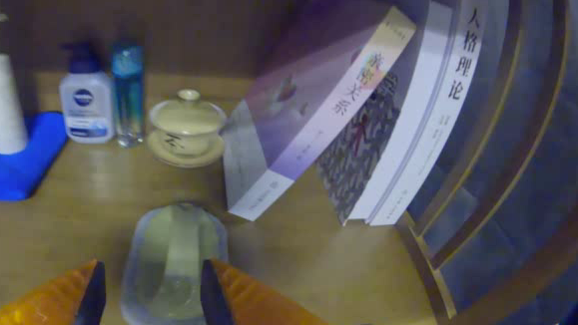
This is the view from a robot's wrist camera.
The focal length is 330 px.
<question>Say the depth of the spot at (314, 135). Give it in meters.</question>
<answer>About 0.25 meters</answer>
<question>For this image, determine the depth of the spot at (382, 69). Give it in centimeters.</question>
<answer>About 23 centimeters</answer>
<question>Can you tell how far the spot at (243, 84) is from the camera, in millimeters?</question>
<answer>About 373 millimeters</answer>
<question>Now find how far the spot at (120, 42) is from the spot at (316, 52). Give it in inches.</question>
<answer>About 8 inches</answer>
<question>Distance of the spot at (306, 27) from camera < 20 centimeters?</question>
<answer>No</answer>
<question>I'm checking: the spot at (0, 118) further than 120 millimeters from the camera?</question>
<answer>Yes</answer>
